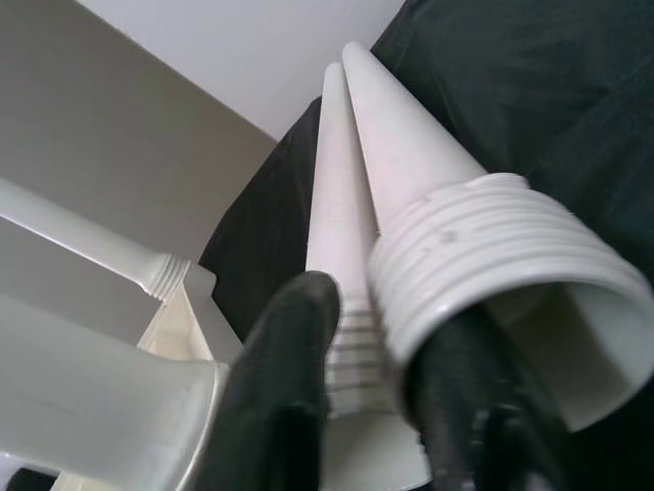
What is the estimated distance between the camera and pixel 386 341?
0.074 metres

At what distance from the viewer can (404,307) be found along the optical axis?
67mm

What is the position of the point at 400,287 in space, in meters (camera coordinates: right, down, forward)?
(0.012, 0.008, 0.068)

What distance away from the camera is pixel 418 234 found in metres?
0.070

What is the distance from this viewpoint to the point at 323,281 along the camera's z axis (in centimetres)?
8.1

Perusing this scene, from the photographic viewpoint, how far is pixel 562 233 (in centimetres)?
8.2

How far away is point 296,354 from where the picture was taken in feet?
0.214

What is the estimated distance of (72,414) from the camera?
0.732 feet

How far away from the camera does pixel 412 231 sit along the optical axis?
0.072m

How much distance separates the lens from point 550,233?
0.268 ft
